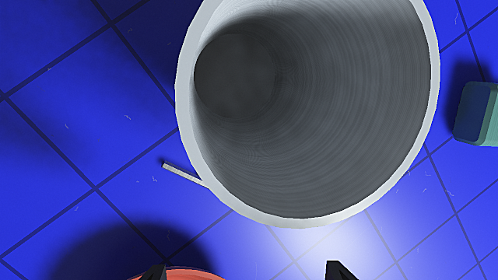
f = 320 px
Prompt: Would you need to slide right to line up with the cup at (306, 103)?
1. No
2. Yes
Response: 2. Yes

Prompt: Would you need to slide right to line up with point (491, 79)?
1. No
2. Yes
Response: 2. Yes

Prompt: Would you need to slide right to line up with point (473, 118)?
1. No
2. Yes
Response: 2. Yes

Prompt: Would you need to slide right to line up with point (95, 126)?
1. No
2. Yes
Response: 1. No

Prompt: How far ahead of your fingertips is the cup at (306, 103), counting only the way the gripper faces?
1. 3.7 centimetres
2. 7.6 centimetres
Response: 1. 3.7 centimetres

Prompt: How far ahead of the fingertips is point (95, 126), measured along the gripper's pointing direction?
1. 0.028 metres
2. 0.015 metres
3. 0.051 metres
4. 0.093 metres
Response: 3. 0.051 metres

